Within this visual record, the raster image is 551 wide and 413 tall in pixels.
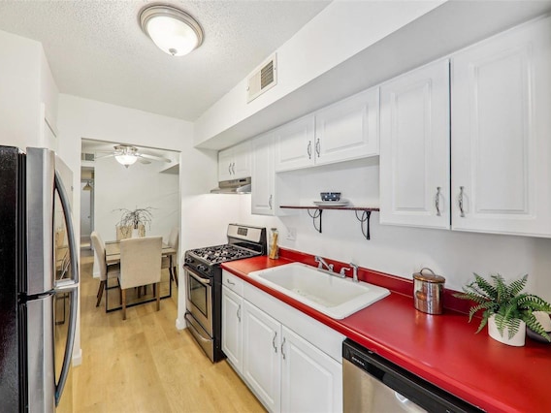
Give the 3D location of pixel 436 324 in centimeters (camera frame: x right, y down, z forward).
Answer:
(77, 57, 118)

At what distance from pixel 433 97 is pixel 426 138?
0.19m

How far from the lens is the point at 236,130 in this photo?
2.22 m

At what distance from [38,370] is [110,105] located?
2395 millimetres

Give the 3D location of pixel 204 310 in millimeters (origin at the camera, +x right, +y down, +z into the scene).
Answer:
(-702, 1018, 2301)

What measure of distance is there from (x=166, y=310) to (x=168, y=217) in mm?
2938

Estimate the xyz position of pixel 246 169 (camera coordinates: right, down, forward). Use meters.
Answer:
(-0.31, -0.39, 2.50)

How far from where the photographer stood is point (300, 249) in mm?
2273

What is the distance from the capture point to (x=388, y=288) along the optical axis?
1.59 m

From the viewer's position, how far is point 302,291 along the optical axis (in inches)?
79.4

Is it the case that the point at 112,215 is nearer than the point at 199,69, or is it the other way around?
the point at 199,69

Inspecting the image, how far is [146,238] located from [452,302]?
3173mm

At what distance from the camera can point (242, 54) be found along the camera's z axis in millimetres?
1616

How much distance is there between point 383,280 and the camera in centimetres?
162

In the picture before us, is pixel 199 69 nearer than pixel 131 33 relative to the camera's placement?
No

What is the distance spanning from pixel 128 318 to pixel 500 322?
354 centimetres

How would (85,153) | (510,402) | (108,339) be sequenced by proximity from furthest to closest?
(85,153) → (108,339) → (510,402)

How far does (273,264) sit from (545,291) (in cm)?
164

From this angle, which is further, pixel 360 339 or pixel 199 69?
pixel 199 69

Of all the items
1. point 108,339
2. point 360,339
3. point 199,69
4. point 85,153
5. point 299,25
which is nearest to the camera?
point 360,339

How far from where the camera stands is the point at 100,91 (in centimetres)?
210

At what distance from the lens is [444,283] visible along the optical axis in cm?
133

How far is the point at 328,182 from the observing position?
2.01 metres
